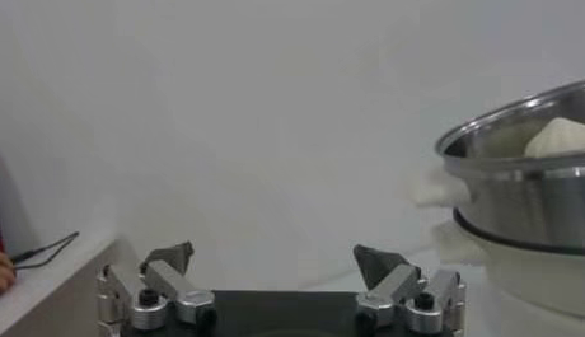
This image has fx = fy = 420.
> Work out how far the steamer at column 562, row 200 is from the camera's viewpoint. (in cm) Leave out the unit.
30.5
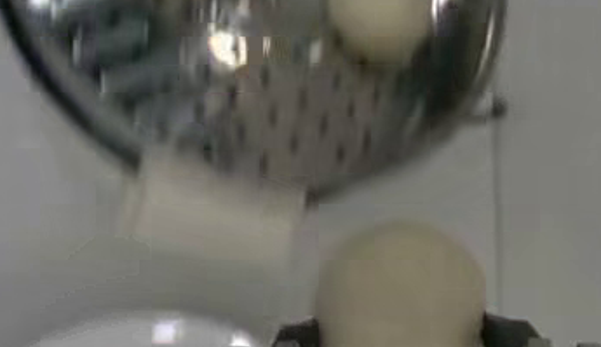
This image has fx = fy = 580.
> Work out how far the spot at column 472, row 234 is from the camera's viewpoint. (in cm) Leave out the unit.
59.2
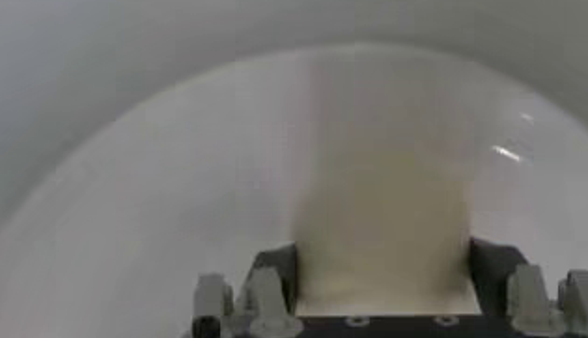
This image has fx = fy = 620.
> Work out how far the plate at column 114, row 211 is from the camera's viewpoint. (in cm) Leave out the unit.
23.3
